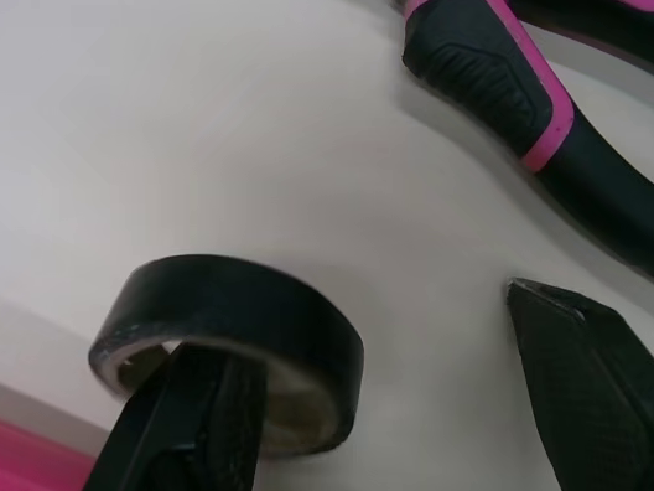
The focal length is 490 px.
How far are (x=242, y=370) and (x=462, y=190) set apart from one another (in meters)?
0.059

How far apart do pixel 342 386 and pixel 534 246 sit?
5.4 cm

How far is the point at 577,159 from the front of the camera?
9.1 centimetres

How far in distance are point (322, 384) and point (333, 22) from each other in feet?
0.263

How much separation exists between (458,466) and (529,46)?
0.270 feet

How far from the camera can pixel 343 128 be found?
0.348 feet

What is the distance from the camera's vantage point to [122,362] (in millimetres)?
77

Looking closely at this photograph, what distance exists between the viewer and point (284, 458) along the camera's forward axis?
0.094m

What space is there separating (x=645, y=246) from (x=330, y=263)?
0.061 meters

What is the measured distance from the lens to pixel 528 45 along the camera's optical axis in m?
0.092

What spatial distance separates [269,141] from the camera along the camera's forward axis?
0.348ft

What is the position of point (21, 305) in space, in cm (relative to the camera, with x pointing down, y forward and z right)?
(1.3, 10.5, -6.4)

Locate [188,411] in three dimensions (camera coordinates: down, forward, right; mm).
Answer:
(22, 64, -18)

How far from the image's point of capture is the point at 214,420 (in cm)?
6.5

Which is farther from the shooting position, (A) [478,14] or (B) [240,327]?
(A) [478,14]

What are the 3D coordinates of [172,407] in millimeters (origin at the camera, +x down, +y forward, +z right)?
(21, 65, -20)

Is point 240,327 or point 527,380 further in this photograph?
point 527,380

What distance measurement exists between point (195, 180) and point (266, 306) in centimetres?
4.8

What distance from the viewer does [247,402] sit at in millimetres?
77

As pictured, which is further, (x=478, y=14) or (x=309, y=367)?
(x=478, y=14)

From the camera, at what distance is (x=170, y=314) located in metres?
0.069
